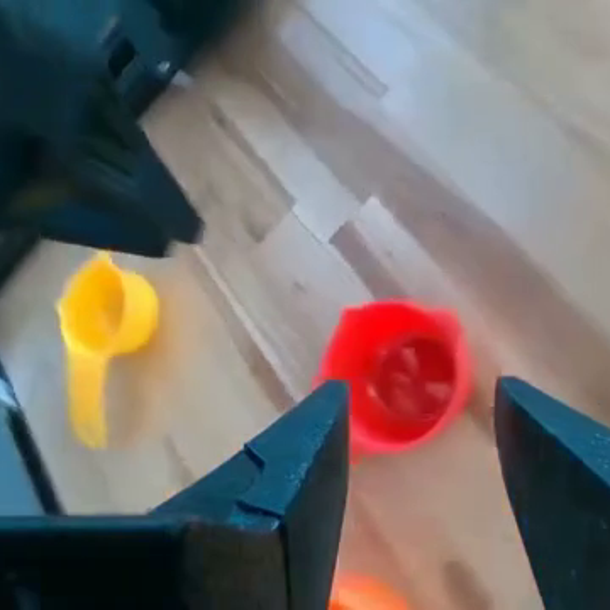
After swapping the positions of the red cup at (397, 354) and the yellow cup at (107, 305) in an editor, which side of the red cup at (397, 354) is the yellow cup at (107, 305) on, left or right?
right
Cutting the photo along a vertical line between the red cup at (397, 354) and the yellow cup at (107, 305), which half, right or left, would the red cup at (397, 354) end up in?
right
